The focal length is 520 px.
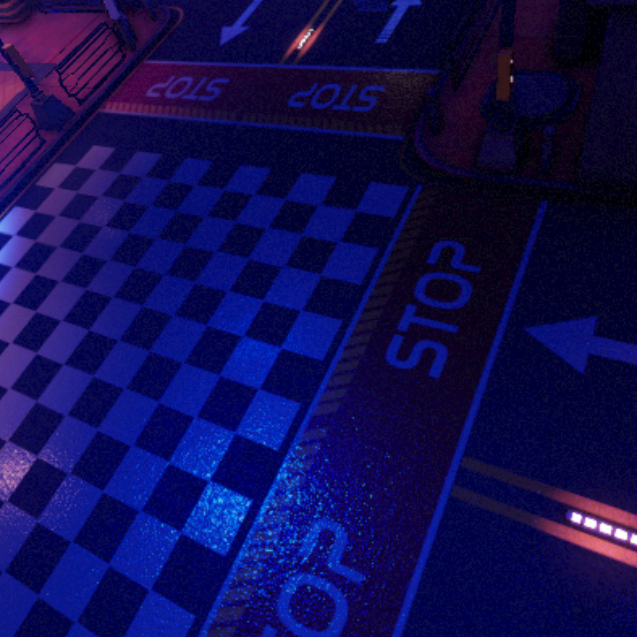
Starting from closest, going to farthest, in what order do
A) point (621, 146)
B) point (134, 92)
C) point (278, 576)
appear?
point (278, 576)
point (621, 146)
point (134, 92)

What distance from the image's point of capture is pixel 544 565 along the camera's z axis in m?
6.87

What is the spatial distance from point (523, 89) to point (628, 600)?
1032 centimetres

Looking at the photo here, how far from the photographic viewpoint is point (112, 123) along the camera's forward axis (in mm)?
16247

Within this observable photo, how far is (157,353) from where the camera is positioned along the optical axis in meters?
10.7

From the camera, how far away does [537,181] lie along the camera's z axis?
408 inches

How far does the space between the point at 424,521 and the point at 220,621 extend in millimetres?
3342

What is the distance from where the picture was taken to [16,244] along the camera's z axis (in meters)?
14.0

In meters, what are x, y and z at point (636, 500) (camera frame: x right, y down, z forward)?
(4.39, 2.51, 7.01)

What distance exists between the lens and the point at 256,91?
49.8 ft

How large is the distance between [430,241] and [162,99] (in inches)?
416

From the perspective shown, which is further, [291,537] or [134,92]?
[134,92]

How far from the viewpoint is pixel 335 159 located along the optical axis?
1261 cm

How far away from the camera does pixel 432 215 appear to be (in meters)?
10.8

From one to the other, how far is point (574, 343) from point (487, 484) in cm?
282

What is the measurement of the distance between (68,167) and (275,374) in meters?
10.4

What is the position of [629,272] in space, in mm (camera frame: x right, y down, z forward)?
(5422, -795, 8952)

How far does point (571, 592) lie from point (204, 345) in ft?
24.4

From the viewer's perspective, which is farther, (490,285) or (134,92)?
(134,92)

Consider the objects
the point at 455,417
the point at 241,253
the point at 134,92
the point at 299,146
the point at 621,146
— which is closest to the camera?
the point at 455,417

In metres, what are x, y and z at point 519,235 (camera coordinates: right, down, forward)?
(3.90, -1.60, 9.99)

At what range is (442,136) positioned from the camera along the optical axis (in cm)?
1180

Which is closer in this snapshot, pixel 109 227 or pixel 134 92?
pixel 109 227
